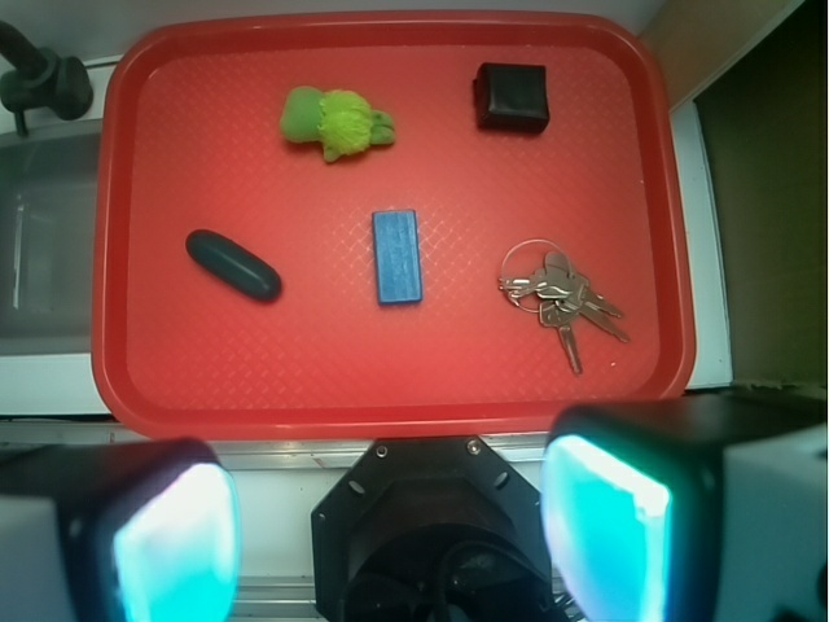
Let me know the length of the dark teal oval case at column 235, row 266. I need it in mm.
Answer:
Roughly 73 mm at its longest.
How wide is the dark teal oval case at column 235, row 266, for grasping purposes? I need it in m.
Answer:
Around 0.025 m across.
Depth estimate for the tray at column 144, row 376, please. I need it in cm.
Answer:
It's roughly 28.9 cm from the lens.
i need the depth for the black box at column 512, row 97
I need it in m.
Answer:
About 0.287 m.
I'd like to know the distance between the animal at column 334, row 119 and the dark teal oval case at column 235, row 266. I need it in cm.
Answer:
Straight line: 11.7 cm.
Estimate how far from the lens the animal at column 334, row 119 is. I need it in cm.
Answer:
Approximately 27.9 cm.
